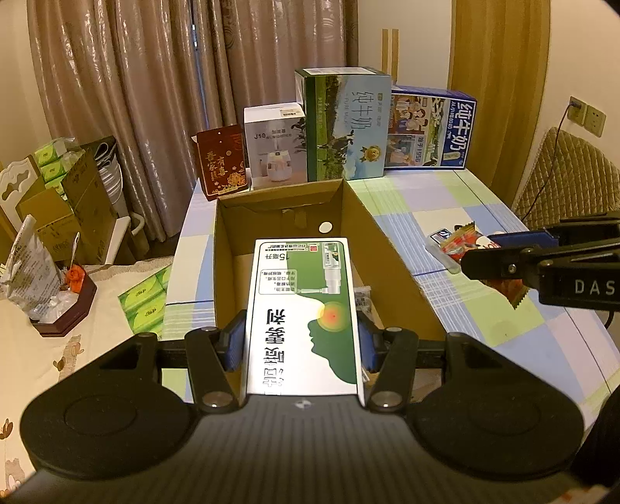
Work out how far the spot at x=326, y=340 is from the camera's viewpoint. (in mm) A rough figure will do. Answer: Approx. 127 millimeters
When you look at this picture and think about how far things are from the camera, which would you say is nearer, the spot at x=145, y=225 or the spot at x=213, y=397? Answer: The spot at x=213, y=397
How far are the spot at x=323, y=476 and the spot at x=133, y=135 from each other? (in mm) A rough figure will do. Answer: Approx. 1721 millimeters
